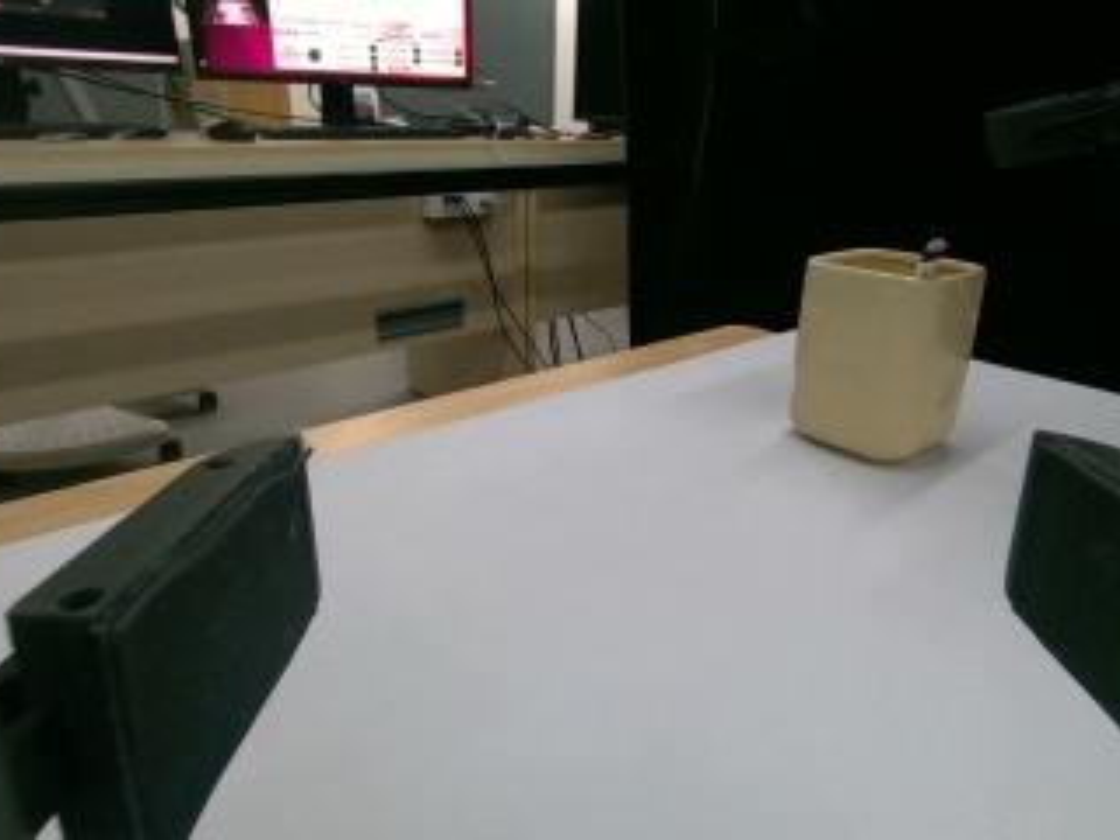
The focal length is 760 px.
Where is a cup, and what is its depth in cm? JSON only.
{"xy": [890, 306], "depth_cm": 40.3}
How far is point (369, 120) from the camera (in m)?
1.81
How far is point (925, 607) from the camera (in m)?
0.31
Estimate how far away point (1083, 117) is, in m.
0.33
